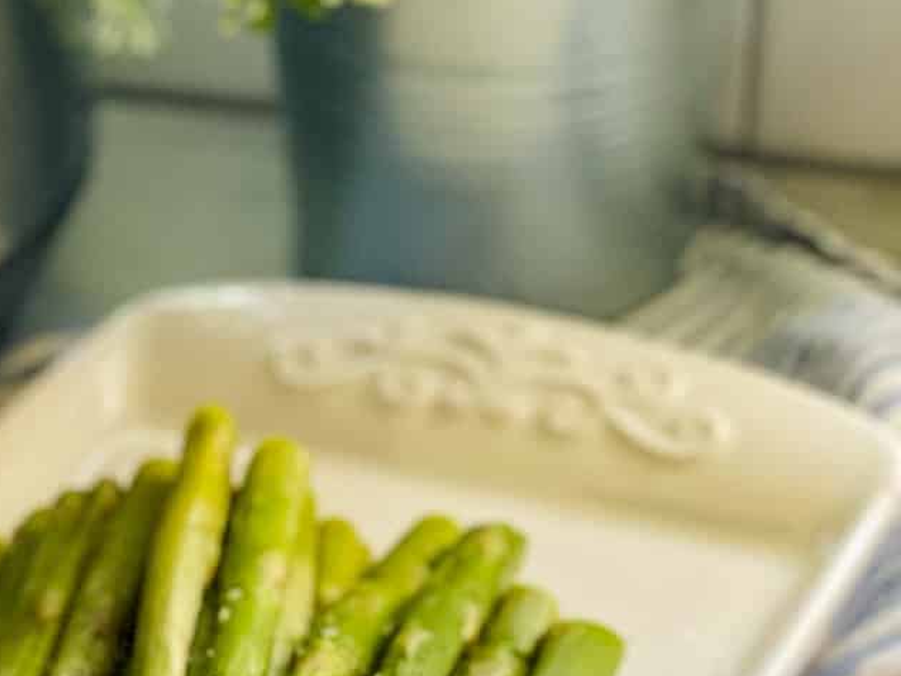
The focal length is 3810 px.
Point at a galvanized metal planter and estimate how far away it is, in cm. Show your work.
Pixel: (513, 118)
Endpoints: (298, 191), (736, 37)
Size in the image = √((736 - 298)² + (191 - 37)²) = 464 px
Real size ≈ 9.9 cm
Distance = focal length × real size / size in the image = 3810 × 9.9 / 464 = 81.3 cm
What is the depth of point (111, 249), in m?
0.916
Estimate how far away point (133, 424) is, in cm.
80.3
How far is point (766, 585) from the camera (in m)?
0.732
